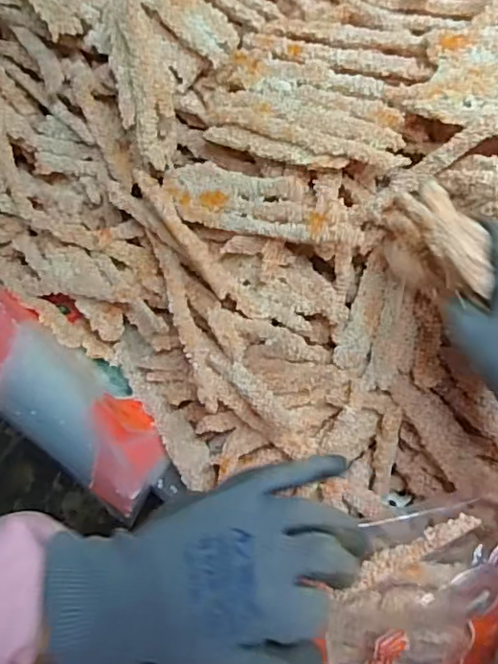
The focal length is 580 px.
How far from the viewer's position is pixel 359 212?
48.1 centimetres

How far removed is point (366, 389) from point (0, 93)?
44.7 cm

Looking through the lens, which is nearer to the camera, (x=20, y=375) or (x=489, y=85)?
(x=489, y=85)

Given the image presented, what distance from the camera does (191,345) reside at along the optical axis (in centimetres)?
49.3

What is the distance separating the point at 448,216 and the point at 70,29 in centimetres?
38.2

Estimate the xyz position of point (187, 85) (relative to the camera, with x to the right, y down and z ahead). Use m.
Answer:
(-0.058, -0.233, 0.536)

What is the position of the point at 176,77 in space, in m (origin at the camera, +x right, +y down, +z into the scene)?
(-0.067, -0.239, 0.531)

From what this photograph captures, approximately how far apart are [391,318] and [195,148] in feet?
0.812

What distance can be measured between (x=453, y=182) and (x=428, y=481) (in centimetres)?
25.6

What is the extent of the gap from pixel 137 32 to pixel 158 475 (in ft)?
1.267

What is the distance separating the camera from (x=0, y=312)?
53.5cm

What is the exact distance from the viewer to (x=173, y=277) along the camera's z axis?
0.534 meters

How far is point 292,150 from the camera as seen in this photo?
0.484m

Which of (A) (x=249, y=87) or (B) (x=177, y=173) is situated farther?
(B) (x=177, y=173)

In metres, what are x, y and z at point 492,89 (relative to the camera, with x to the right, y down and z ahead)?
(0.187, -0.186, 0.418)

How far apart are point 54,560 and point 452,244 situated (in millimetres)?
296

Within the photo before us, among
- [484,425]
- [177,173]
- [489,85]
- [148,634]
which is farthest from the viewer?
[177,173]

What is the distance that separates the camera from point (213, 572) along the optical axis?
11.11 inches

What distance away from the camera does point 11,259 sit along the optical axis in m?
0.588

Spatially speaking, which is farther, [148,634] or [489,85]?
[489,85]

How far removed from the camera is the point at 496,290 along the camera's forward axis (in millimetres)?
375

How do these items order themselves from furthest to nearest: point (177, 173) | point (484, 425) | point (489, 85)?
point (177, 173), point (484, 425), point (489, 85)

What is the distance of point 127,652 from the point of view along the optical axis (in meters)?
0.274
